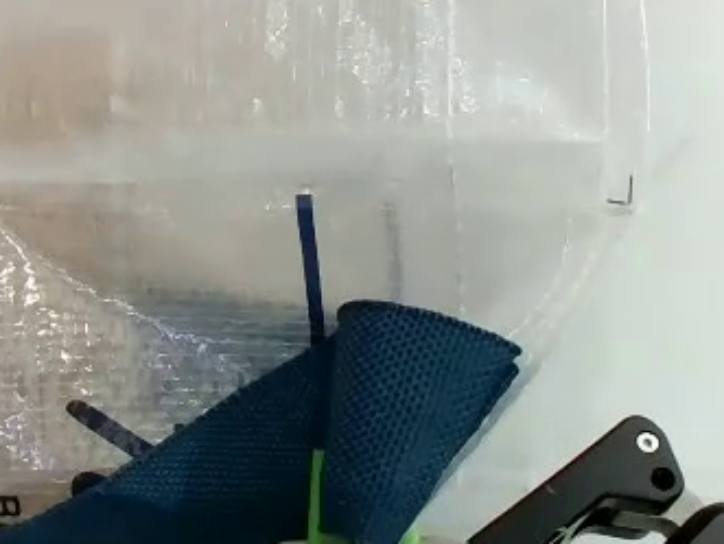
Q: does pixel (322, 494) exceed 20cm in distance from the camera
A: No.
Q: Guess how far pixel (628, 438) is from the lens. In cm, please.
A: 17.4
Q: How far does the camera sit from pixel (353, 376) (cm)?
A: 12.0
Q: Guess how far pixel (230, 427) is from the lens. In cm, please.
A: 12.9
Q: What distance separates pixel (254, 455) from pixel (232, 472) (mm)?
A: 5
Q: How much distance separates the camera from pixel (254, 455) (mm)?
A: 129
